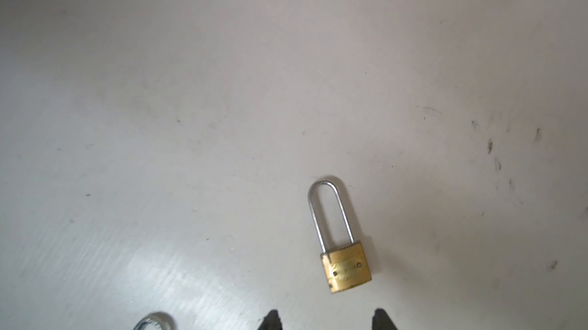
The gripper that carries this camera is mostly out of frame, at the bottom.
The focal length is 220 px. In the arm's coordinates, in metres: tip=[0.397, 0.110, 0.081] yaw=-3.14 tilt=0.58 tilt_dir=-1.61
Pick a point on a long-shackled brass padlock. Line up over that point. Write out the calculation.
Long-shackled brass padlock: at (347, 270)
Spot straight below the gripper: (322, 279)
Offset right in the picture ≈ 0.017 m
Offset up in the picture ≈ 0.008 m
Picture right, in the arm's axes = (cos(yaw), sin(yaw)) = (cos(-3.14), sin(-3.14)) = (-1.000, -0.002)
Picture up, in the arm's axes = (-sin(yaw), cos(yaw)) = (0.002, -1.000)
Move = offset right · picture right + offset up · picture up = 0.017 · (-1.000, -0.002) + 0.008 · (0.002, -1.000) = (-0.017, -0.008) m
New position = tip + move = (0.397, 0.110) + (-0.017, -0.008) = (0.380, 0.102) m
Distance to move = √((-0.017)² + (-0.008)²) = 0.019 m
Lined up before moving (within 0.02 m)? 0.019 < 0.02, so yes
